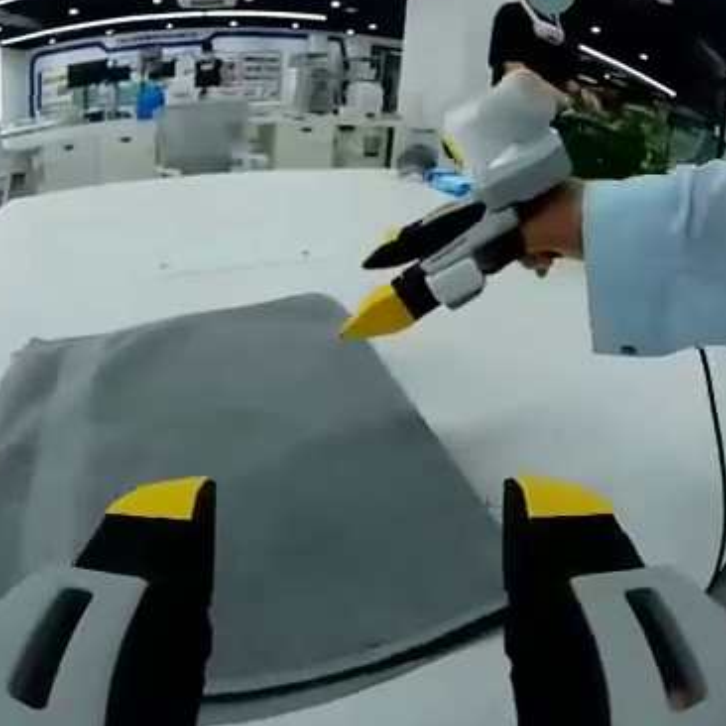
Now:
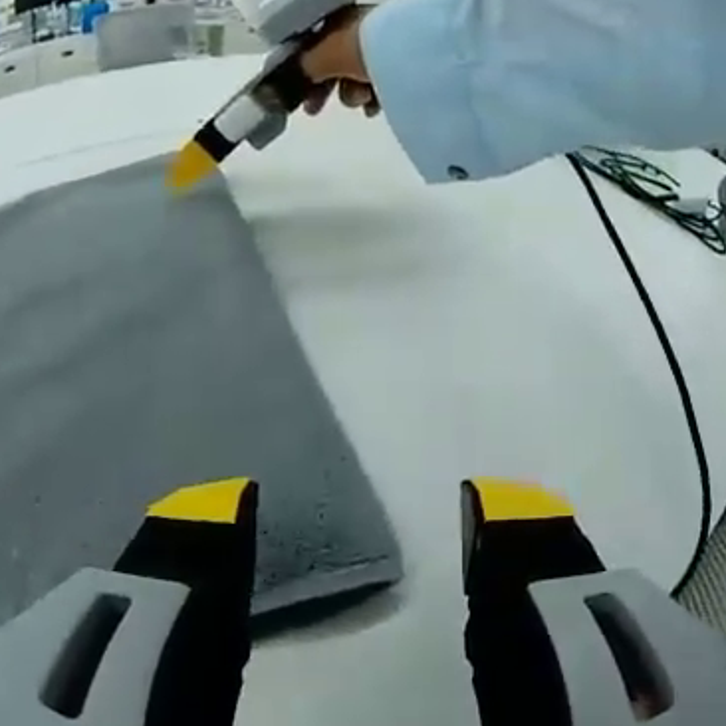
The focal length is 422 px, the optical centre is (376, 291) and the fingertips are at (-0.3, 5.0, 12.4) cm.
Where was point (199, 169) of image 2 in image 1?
[391, 323]
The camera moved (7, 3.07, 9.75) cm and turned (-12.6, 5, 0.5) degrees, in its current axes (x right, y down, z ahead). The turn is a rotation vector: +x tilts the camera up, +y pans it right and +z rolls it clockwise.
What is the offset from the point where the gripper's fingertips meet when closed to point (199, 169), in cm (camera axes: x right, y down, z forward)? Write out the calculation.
Same point in image 1: (391, 323)
Lens distortion: too large to triangulate
Depth ≈ 24.3 cm
Right of the camera ≈ -11.3 cm
Down from the camera ≈ -7.8 cm
Offset = (right, down, depth) - fingertips = (-11.3, -7.8, 24.3) - (-0.3, 5.0, 12.4) = (-11.0, -12.8, 11.9) cm
Between the fingers? no
